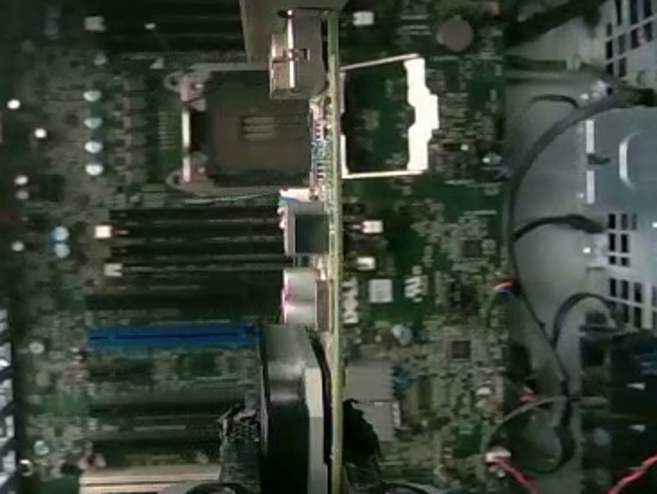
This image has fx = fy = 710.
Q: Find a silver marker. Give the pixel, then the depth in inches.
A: I can't answer that: there isn't a silver marker in the photo.
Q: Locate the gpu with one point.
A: (308, 384)
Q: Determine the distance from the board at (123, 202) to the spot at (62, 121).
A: 2.3 inches
